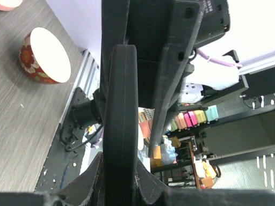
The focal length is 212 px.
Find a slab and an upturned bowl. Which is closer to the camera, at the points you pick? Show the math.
Slab: at (121, 106), depth ≈ 7.6 cm
Upturned bowl: at (46, 56), depth ≈ 41.6 cm
Comparison: 7.6 < 41.6
Closer: slab
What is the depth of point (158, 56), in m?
0.187
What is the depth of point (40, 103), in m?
0.458
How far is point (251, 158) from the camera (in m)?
4.469
